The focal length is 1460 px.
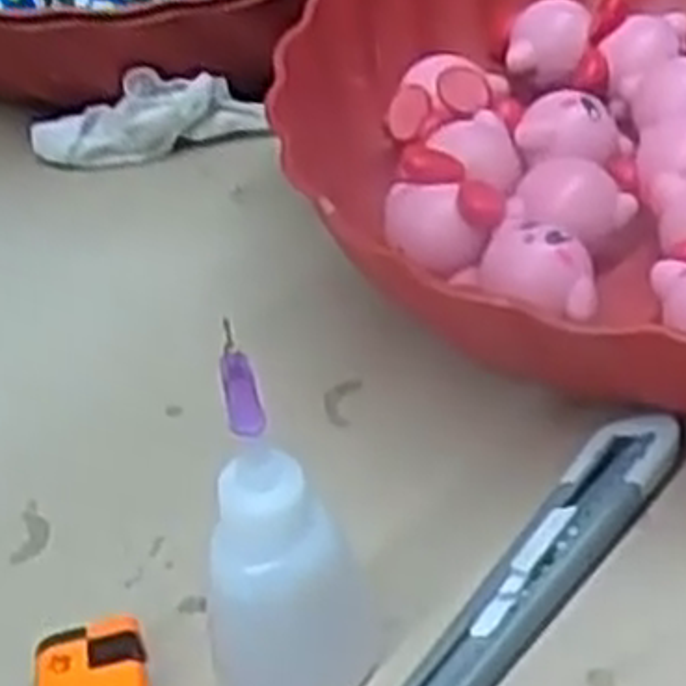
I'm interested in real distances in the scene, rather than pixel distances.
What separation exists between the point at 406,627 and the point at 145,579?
6.2cm

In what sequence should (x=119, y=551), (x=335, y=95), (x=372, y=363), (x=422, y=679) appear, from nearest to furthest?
1. (x=422, y=679)
2. (x=119, y=551)
3. (x=372, y=363)
4. (x=335, y=95)

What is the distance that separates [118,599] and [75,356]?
0.104 meters

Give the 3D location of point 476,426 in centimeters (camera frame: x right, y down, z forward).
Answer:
(3.4, 2.1, 36.6)

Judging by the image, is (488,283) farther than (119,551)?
Yes

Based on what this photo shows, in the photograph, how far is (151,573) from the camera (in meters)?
0.340

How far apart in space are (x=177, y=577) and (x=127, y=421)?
2.45 inches

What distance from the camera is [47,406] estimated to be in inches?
15.61

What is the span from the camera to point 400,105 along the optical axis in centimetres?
43.9

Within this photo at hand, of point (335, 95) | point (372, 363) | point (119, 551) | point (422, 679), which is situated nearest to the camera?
point (422, 679)

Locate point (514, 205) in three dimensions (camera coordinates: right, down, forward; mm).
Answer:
(46, -37, 394)

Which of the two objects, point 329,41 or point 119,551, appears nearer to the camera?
point 119,551

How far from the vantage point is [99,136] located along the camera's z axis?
0.480 m

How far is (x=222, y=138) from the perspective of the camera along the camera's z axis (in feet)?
1.588

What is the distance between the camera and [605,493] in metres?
0.327

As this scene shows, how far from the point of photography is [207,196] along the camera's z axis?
0.471 meters

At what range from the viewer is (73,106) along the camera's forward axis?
49.4 cm

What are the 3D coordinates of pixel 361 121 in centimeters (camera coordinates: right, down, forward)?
(0.6, -6.7, 44.6)

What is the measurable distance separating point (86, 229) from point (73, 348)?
53 mm

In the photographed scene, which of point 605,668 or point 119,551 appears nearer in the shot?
point 605,668

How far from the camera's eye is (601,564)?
32.2 centimetres

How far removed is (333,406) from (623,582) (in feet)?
0.315

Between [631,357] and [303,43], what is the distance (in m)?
0.166
